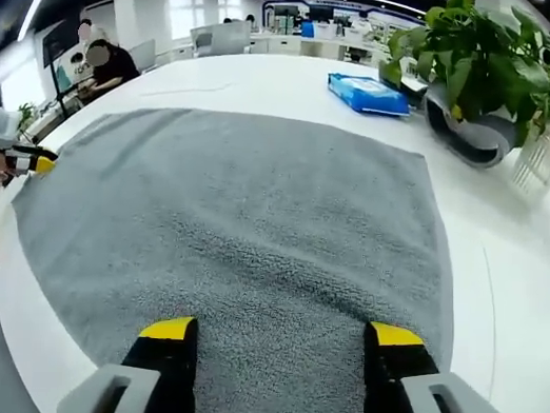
[request] Quick one: depth of point (433, 323)?
[1] 0.103 m
[2] 0.049 m
[reply] [1]
[request] Can you tell how far point (204, 212) is from the camera?
[1] 0.051 m
[2] 0.173 m
[3] 0.319 m
[4] 0.094 m
[reply] [2]
[request] Please tell me the depth of point (158, 203) as seen from the camera.
[1] 0.354 m
[2] 0.181 m
[reply] [2]
[request] how far away is point (414, 175) from the camera in this shot
[1] 0.210 m
[2] 0.130 m
[3] 0.081 m
[4] 0.337 m
[reply] [1]
[request] How much distance separates the camera from point (294, 125)?
[1] 0.280 m
[2] 0.606 m
[3] 1.309 m
[4] 2.830 m
[reply] [1]
[request] Is point (201, 313) more than 0.3 m from where the picture was taken?
[1] No
[2] Yes
[reply] [1]
